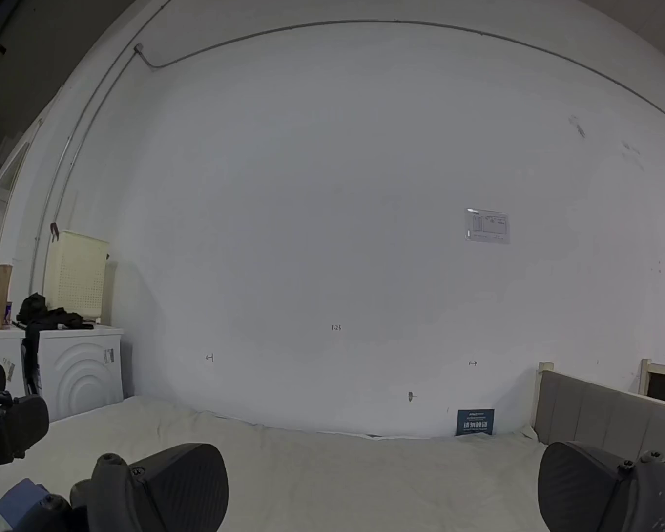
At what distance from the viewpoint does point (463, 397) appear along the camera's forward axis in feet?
3.28

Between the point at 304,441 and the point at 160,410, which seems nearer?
the point at 304,441

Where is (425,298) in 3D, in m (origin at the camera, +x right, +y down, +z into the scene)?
(0.394, 0.133, 1.125)

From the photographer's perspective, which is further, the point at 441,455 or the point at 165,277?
the point at 165,277

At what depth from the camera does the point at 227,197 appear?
4.635 feet

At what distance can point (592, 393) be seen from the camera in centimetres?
52.1

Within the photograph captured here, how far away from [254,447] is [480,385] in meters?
0.96

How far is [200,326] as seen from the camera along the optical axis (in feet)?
4.25

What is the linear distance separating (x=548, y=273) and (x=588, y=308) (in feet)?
1.02

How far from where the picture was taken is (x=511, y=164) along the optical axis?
1.18 meters

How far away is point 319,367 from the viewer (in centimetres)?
114.2

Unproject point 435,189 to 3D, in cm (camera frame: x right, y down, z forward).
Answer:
(46.6, -37.3, 121.9)

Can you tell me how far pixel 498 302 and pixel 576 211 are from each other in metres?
0.73

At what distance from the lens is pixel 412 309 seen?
1.12 meters

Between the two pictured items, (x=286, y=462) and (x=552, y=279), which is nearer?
(x=286, y=462)

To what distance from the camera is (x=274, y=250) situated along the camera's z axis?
129.6 centimetres

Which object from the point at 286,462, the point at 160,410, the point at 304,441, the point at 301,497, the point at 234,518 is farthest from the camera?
the point at 160,410

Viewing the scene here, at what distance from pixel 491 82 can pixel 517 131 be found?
40.4 cm

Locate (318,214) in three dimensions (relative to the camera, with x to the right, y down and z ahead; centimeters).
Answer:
(-7.1, -24.1, 129.2)

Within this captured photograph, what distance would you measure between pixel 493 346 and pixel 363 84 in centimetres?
156.8

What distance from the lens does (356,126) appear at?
4.472 feet

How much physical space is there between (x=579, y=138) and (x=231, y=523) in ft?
7.67

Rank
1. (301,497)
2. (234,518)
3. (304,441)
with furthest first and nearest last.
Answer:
(304,441), (301,497), (234,518)
